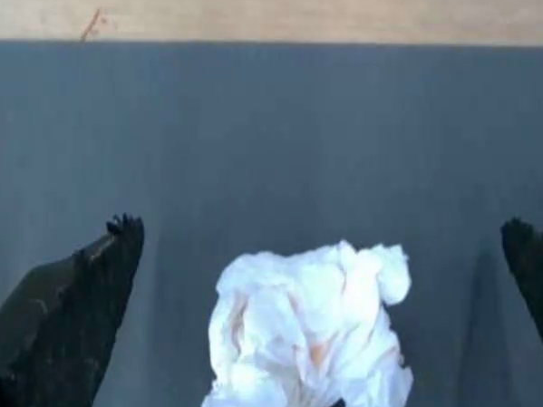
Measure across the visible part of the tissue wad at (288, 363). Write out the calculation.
True span ≈ 4.7 cm
Edges: (209, 357), (411, 373)
Span in pixels = √((411 - 209)² + (373 - 357)²) = 203 px
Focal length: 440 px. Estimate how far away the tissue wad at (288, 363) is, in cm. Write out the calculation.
Depth = focal length × true span / span in pixels = 440 × 4.7 / 203 = 10.2 cm
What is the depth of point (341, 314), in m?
0.096
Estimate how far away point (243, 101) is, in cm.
14.1
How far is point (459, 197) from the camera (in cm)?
13.1
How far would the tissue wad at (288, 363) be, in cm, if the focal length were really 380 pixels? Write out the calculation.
Depth = focal length × true span / span in pixels = 380 × 4.7 / 203 = 8.8 cm
